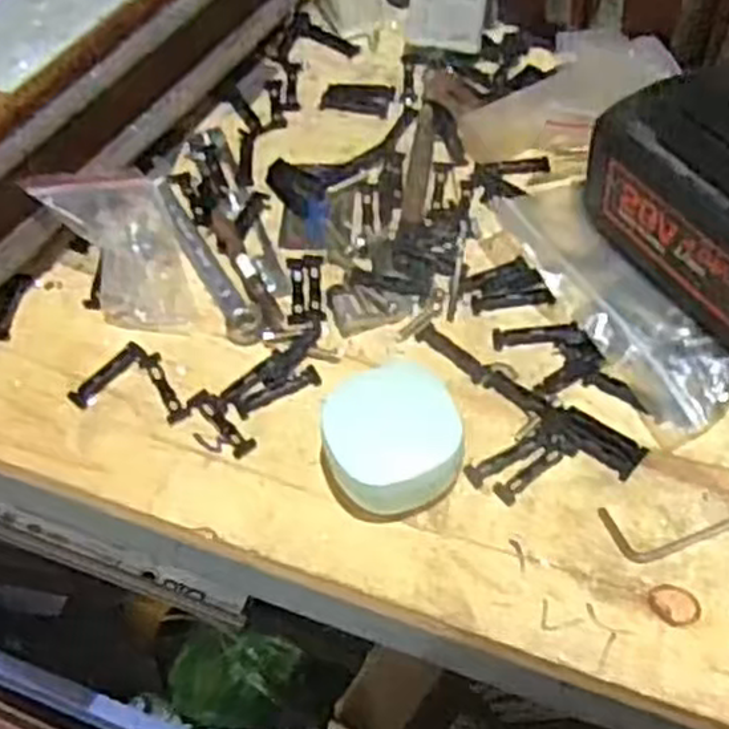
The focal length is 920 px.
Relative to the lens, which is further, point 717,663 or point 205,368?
point 205,368

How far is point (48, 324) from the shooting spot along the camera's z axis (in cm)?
36.8

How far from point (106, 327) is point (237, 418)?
0.07 meters

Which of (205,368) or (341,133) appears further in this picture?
(341,133)

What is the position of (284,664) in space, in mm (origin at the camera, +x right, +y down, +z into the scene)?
(-70, 265, 809)

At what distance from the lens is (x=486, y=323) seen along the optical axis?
35.2 centimetres

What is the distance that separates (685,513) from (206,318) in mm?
191

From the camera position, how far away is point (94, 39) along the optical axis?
0.36m

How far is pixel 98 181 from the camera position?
0.38 meters

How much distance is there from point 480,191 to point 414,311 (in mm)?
71

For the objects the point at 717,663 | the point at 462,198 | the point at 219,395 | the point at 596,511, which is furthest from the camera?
the point at 462,198

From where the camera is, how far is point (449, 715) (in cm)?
83.7

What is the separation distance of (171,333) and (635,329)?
17.4cm

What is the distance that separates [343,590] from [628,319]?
0.14 meters

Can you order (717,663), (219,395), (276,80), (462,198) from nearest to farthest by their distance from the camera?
1. (717,663)
2. (219,395)
3. (462,198)
4. (276,80)

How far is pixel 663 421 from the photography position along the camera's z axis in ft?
1.04

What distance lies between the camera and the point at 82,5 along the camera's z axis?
37.3 centimetres

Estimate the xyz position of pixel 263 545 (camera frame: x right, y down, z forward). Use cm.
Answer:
(-3.3, 6.0, 30.7)

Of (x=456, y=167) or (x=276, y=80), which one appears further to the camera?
(x=276, y=80)

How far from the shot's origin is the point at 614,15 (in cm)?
42.3

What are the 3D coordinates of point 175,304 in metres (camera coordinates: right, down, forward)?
(-0.073, -0.023, 0.367)

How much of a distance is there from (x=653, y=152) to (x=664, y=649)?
0.545 feet

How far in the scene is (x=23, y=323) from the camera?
14.55 inches
